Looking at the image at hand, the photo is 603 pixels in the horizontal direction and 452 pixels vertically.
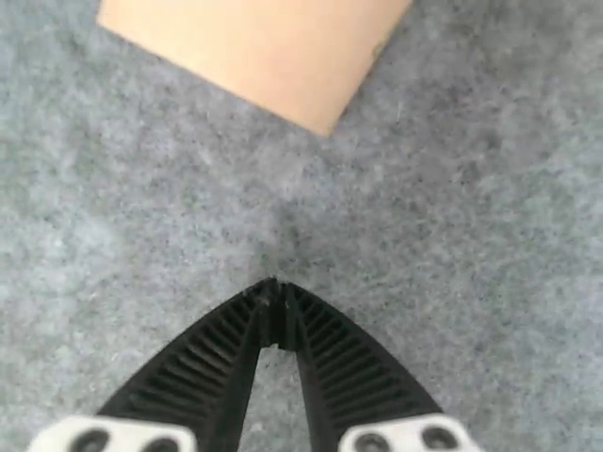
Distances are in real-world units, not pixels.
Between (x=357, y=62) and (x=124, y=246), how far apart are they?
8.3 centimetres

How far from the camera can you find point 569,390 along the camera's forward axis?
0.412 feet

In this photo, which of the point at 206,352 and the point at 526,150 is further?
the point at 526,150

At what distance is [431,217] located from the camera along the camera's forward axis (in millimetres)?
122

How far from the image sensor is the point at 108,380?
0.126m

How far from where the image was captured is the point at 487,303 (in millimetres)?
124

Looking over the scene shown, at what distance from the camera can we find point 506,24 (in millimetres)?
119

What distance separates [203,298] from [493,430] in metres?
0.094

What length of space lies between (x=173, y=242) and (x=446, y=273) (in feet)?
0.260

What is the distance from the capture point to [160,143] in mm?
122

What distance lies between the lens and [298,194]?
4.79 inches

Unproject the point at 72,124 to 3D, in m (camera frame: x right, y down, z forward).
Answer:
(-0.068, -0.029, 0.121)

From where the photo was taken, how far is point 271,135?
12.1cm

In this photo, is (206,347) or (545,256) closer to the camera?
(206,347)

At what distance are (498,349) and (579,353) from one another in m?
0.024

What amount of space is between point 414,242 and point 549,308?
0.044 meters

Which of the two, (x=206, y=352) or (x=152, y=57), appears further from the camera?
(x=152, y=57)

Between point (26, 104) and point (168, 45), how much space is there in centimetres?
7.6

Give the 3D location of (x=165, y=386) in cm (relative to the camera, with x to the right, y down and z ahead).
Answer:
(-3.0, 3.3, 8.8)

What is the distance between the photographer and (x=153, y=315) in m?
0.125

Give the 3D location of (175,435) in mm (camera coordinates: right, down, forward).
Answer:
(-23, 35, 72)
